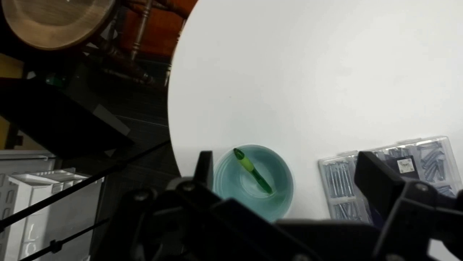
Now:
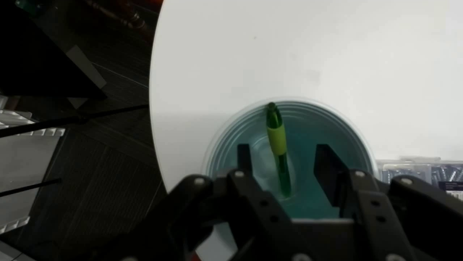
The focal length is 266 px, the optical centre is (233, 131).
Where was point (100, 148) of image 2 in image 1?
[136, 185]
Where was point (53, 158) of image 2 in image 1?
[100, 202]
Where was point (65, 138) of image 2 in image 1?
[106, 183]
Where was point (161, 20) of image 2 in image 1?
[169, 98]
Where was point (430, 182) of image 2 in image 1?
[355, 166]
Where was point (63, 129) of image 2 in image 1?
[103, 177]
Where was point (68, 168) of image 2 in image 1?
[113, 208]
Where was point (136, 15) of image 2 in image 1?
[145, 74]
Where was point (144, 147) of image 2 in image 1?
[172, 177]
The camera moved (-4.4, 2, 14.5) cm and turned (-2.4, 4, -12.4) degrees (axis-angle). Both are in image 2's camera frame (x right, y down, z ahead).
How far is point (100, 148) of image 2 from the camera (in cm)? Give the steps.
Match in image 1: (136, 185)
Lens distortion: small
Corrected for the turn = (136, 185) rotated by (2.4, -4, 12.4) degrees = (107, 150)
Shift in x = 107 - 100 = 7 px, too small to triangulate
Estimated depth ≈ 102.7 cm
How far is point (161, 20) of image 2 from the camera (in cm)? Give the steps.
Match in image 1: (169, 98)
Lens distortion: small
Corrected for the turn = (169, 98) rotated by (2.4, -4, 12.4) degrees = (159, 71)
Shift in y = 71 - 20 = 51 px
Pixels from centre = 71 - 131 = -60 px
Depth = (focal length * move down - pixels from centre * move ahead) / shift = (266 * 2 - (-60) * 14.5) / 51 = (532 - (-870)) / 51 = 1402 / 51 = 27.5 cm
